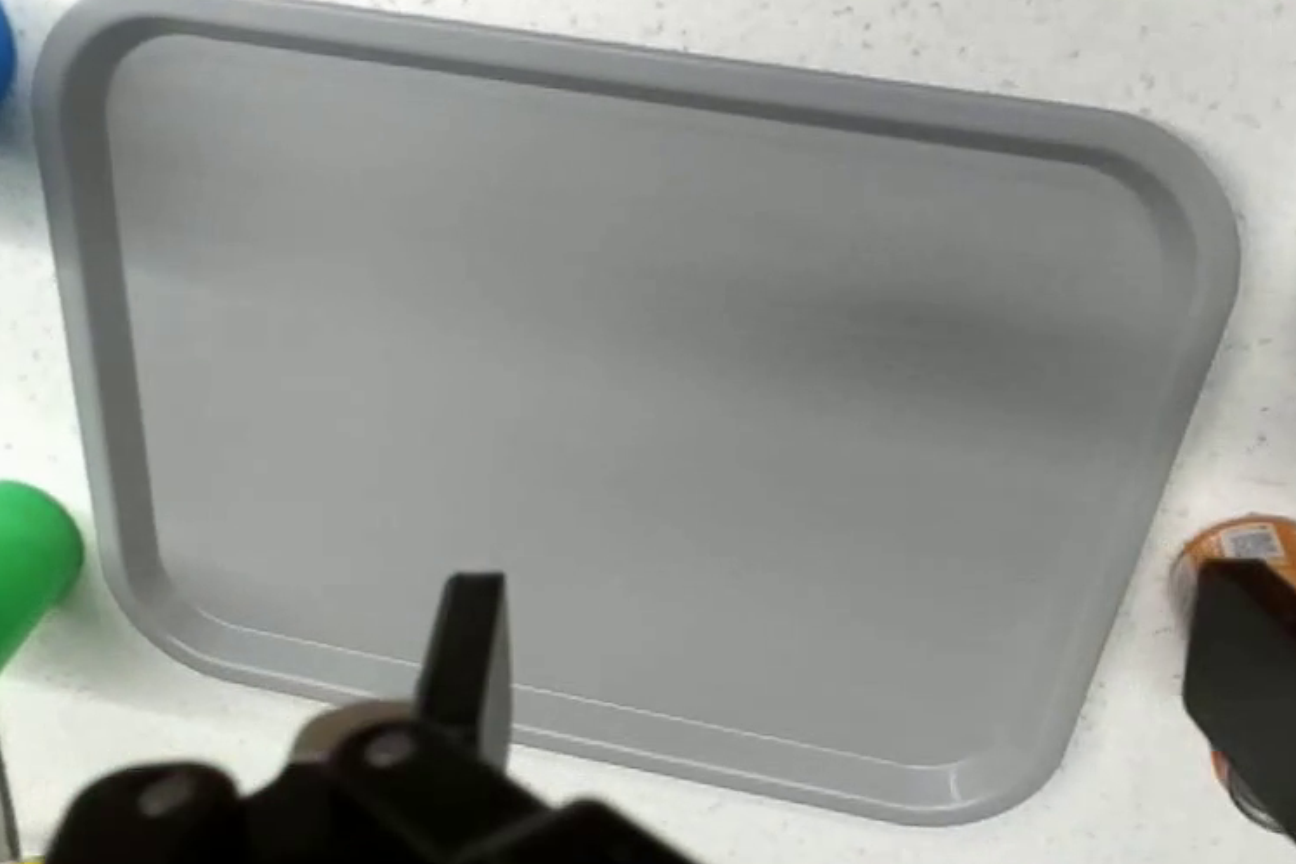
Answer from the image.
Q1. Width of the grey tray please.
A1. 16.3 inches

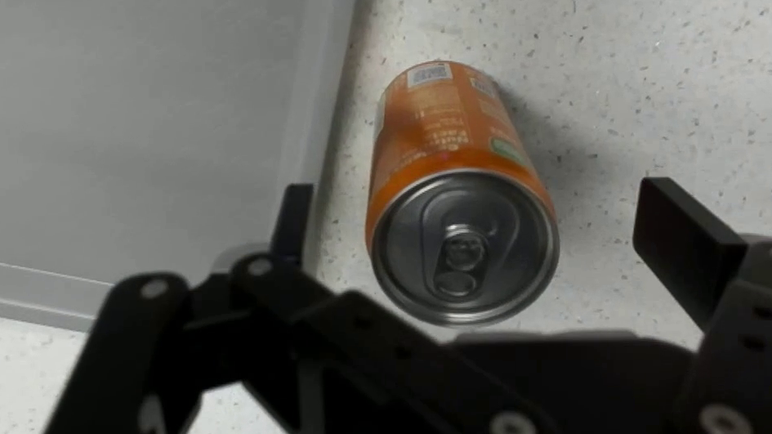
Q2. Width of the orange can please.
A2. 2.1 inches

